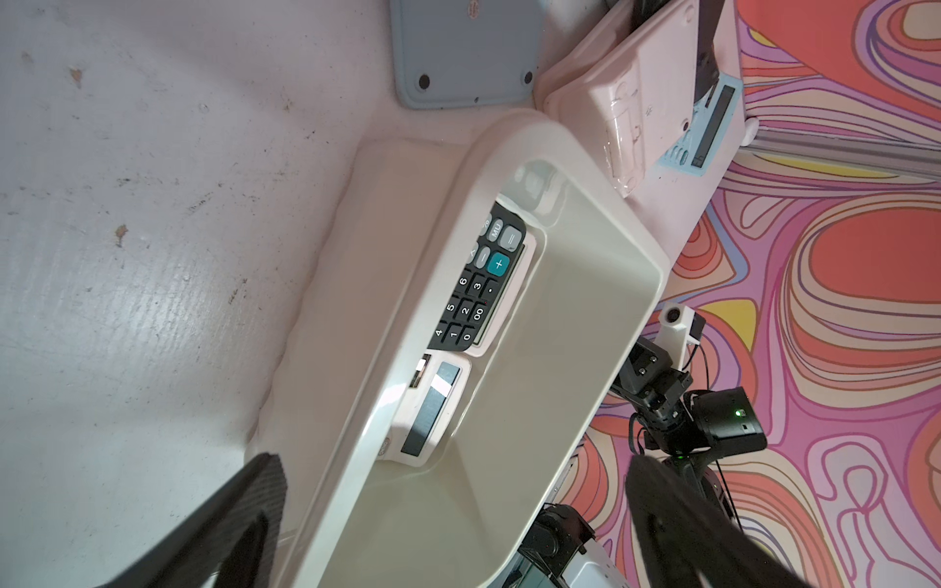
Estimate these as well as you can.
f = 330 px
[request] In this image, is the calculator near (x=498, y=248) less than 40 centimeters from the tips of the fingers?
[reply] yes
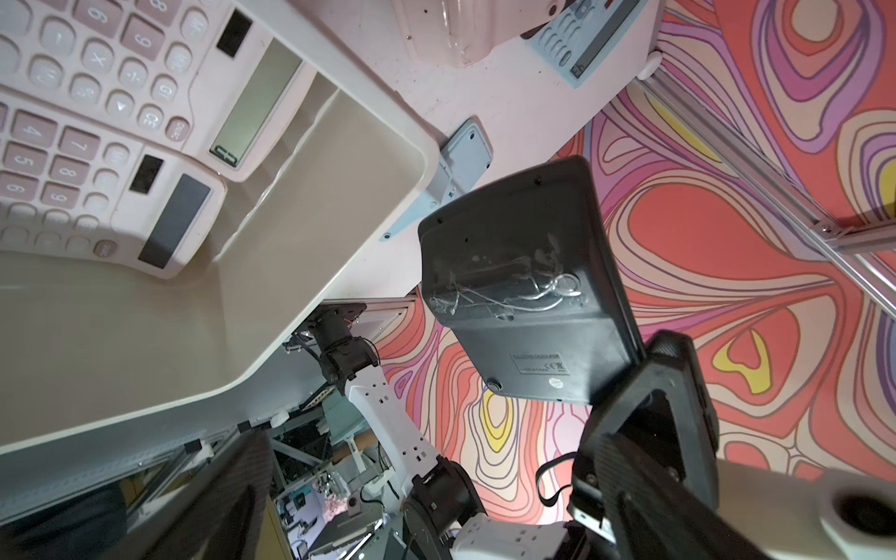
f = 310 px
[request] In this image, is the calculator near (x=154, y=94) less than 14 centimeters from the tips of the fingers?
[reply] no
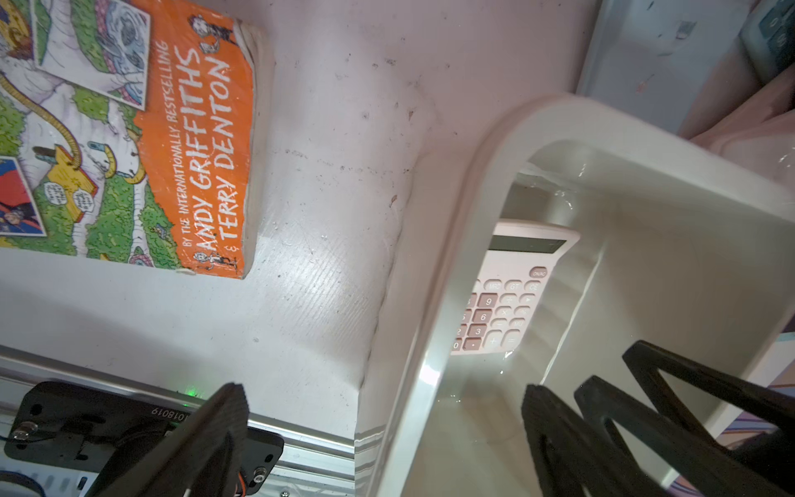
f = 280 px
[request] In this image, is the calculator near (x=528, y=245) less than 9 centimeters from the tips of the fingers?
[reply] no
